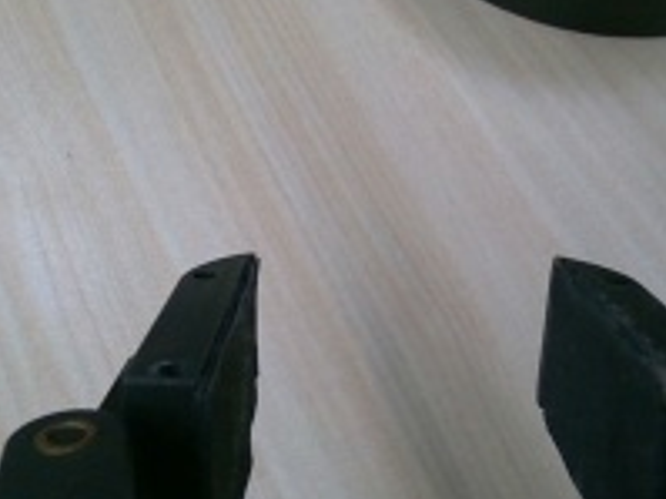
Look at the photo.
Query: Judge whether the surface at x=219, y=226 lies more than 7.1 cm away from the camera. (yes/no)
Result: Yes
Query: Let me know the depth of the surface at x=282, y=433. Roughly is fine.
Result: Roughly 16 cm
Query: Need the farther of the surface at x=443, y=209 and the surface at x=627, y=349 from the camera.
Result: The surface at x=443, y=209
